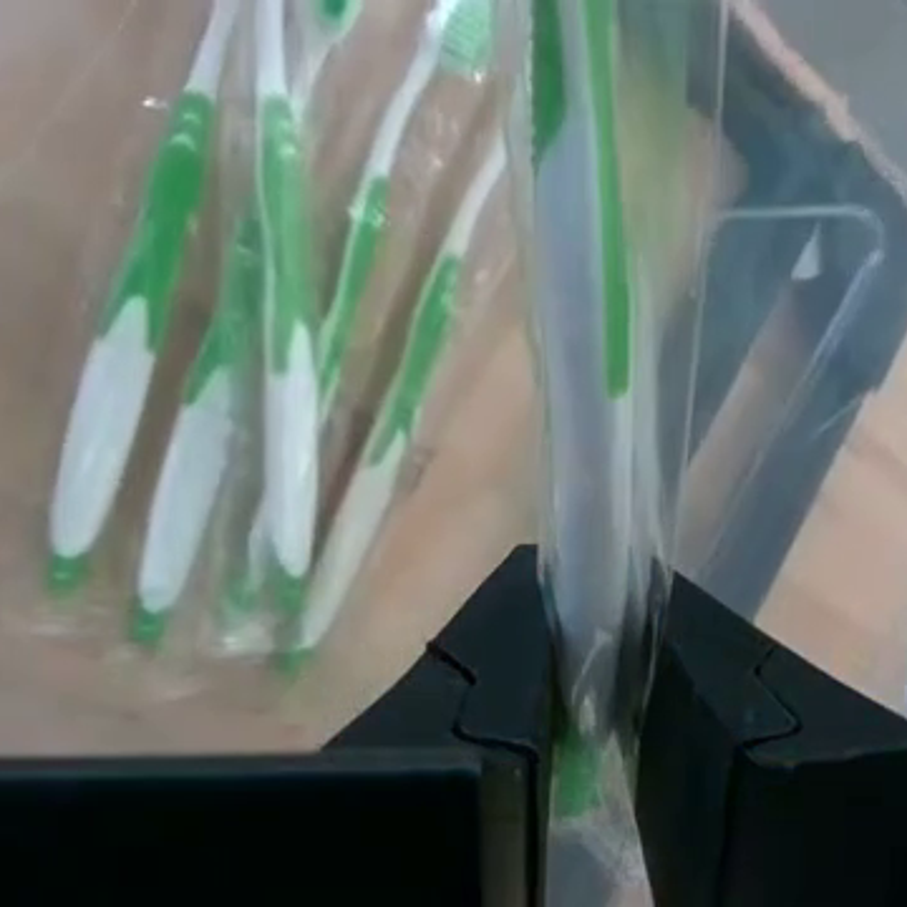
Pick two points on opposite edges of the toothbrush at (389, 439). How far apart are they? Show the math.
True span ≈ 14.6 cm
Edges: (313, 646), (500, 140)
Span in the image = sqrt((500 - 313)^2 + (646 - 140)^2) = 539 px
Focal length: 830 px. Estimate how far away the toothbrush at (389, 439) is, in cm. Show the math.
Depth = focal length * true span / span in the image = 830 * 14.6 / 539 = 22.5 cm
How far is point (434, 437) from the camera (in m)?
0.231
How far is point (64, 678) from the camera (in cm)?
19.5
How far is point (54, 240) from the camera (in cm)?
18.5
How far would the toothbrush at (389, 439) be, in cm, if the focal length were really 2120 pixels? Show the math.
Depth = focal length * true span / span in the image = 2120 * 14.6 / 539 = 57.4 cm
